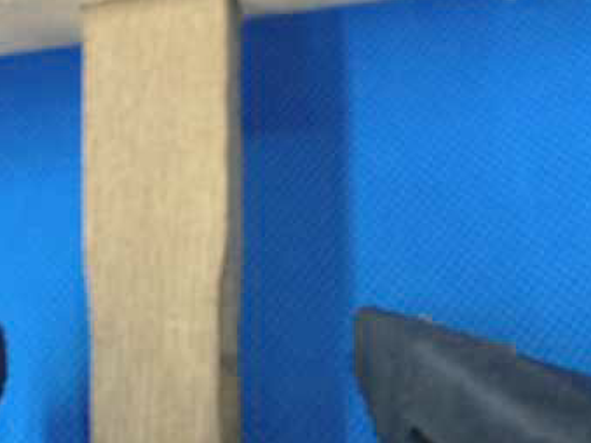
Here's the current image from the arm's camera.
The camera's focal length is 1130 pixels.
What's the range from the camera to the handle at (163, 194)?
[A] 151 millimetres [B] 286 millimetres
[A]
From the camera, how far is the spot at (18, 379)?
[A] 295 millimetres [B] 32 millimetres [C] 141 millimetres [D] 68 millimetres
[C]
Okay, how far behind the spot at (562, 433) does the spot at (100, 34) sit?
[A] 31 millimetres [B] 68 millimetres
[B]
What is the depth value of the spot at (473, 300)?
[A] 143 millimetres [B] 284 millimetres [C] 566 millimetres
[A]
